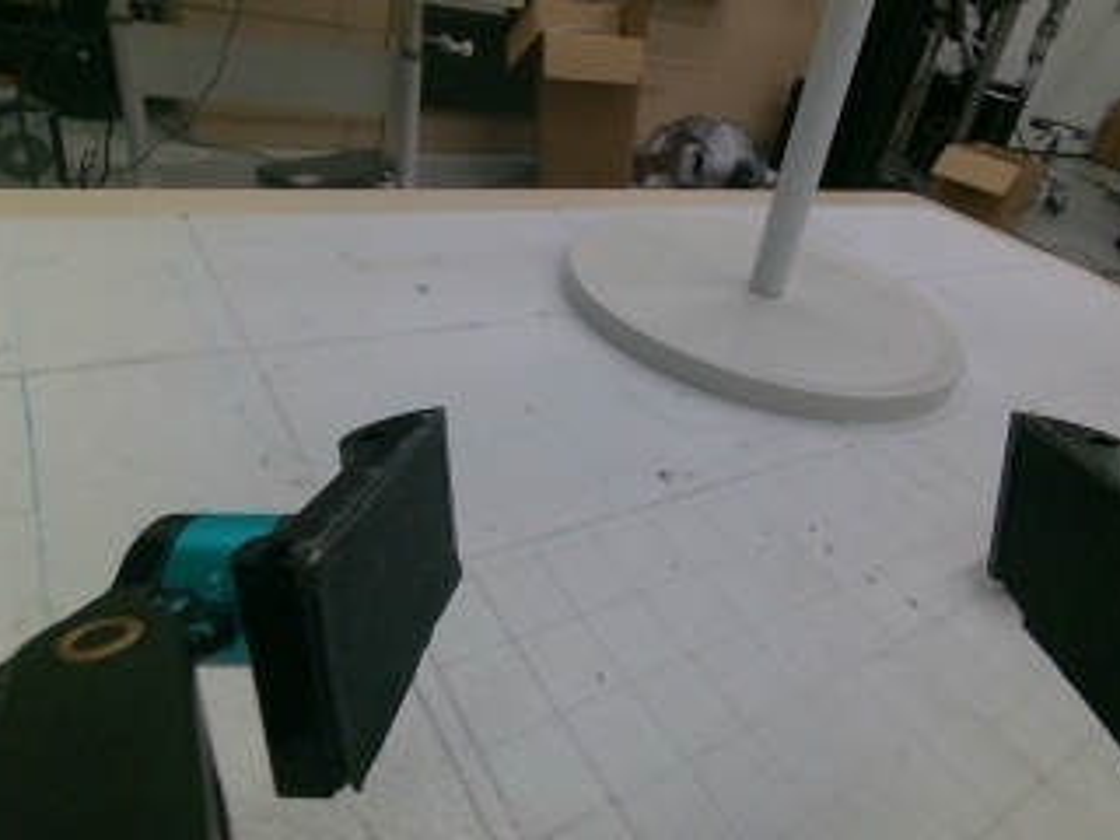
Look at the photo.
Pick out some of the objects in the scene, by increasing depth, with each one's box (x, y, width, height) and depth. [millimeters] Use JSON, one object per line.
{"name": "white round base stand", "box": [567, 217, 399, 203], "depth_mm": 364}
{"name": "cardboard box", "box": [508, 0, 143, 189], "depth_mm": 2074}
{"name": "cardboard box", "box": [931, 144, 112, 87], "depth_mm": 2772}
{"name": "cardboard box", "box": [637, 0, 189, 150], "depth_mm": 3020}

